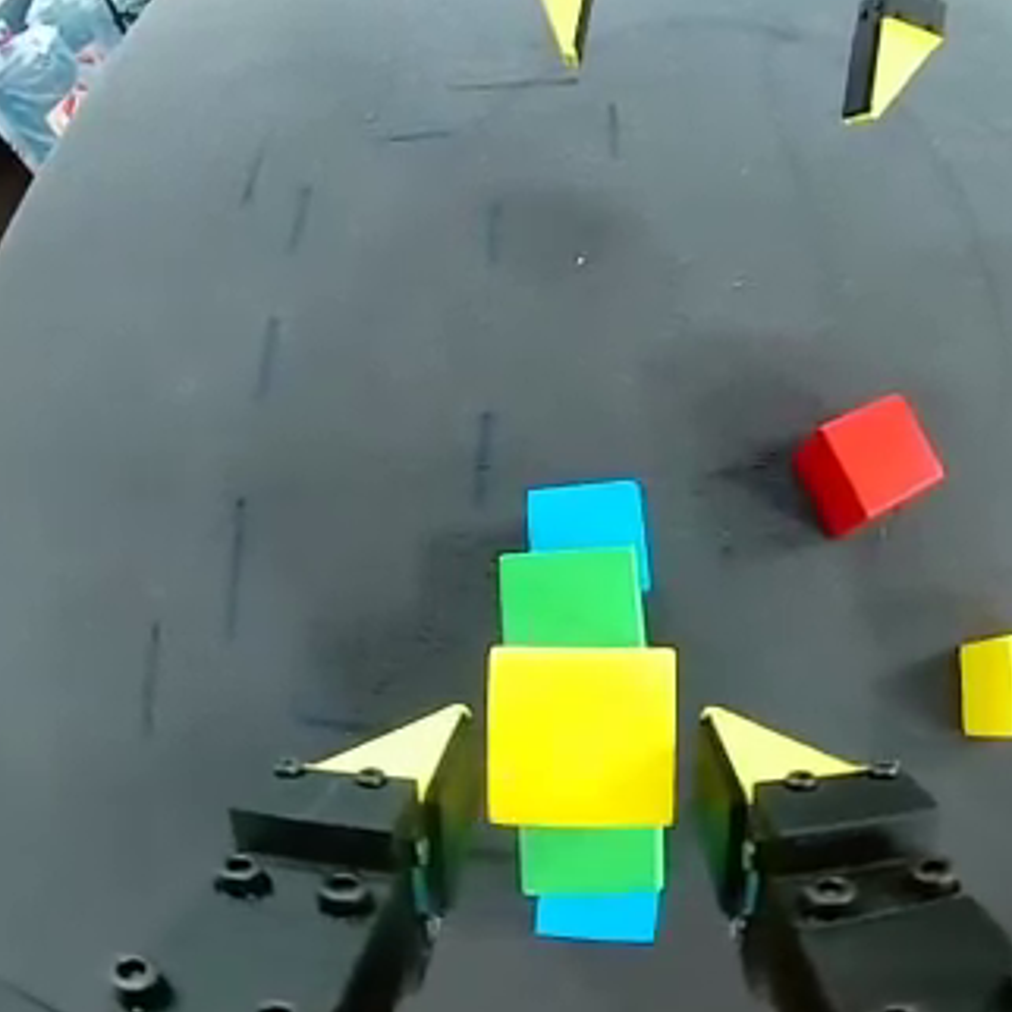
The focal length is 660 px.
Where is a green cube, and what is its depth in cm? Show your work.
Location: (576, 595)
Edges: (501, 597), (639, 597)
Size in the image = 639 - 501 = 138 px
True size: about 2.9 cm
Distance from the camera = focal length * true size / size in the image = 660 * 2.9 / 138 = 13.9 cm
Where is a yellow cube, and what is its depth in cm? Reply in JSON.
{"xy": [586, 718], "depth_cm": 10.5}
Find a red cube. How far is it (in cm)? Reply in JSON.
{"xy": [872, 460], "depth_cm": 17.7}
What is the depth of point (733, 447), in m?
0.21
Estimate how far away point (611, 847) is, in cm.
11.9
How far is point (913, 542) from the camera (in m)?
0.20
